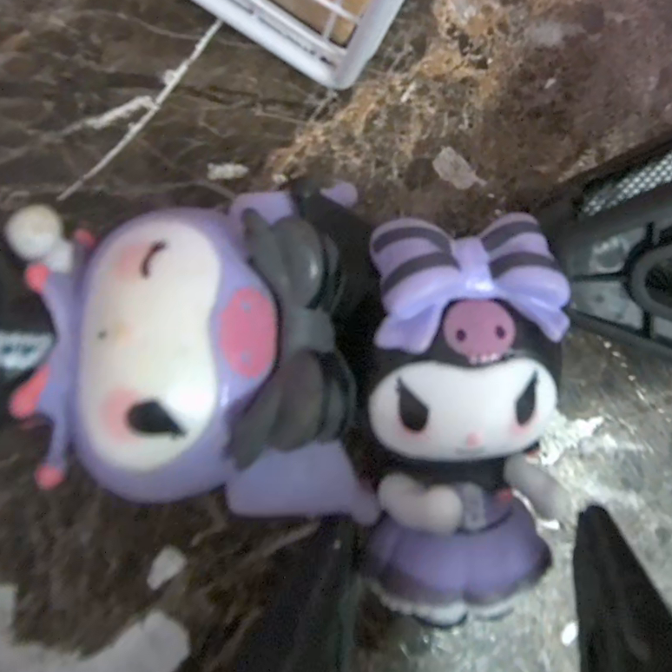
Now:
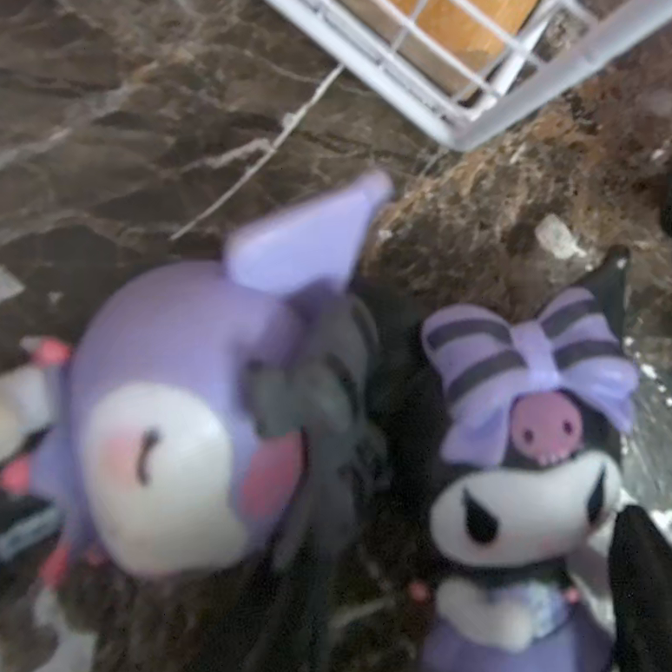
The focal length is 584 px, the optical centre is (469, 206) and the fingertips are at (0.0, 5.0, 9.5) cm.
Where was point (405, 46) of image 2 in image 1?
out of view
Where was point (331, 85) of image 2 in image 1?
[210, 40]
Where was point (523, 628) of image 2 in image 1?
[452, 512]
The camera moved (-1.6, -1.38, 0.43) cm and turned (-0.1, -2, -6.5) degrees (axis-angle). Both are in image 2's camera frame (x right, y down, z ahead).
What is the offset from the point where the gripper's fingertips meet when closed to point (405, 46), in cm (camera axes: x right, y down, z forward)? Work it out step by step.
Same point in image 1: out of view, so can't triangulate
Estimated depth ≈ 10.3 cm
Right of the camera ≈ -1.1 cm
Down from the camera ≈ -2.6 cm
From the fingertips = (right, down, depth) − fingertips = (-1.1, -2.6, 10.3) − (0.0, 5.0, 9.5) = (-1.1, -7.6, 0.8) cm
Would the fingertips close on that exact spot? no
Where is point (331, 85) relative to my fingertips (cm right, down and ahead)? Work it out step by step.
Same point in image 1: (210, 40)
Lens distortion: small
With the camera's turn undone = (210, 40) rotated by (0.1, 2, 6.5) degrees = (254, 15)
Shift in x = 254 − 331 = -77 px
Pixels from centre = 254 − 469 = -215 px
Depth = (focal length × move right − pixels from centre × move ahead) ÷ shift = (584 × (-1.6) − (-215) × 0.43) ÷ (-77) = (-934.4 − (-92.45)) ÷ (-77) = -841.95 ÷ (-77) = 10.9 cm
Right of the camera ≈ -2.6 cm
Down from the camera ≈ -2.1 cm
From the fingertips = (right, down, depth) − fingertips = (-2.6, -2.1, 10.9) − (0.0, 5.0, 9.5) = (-2.6, -7.1, 1.4) cm
Would the fingertips close on that exact spot? no
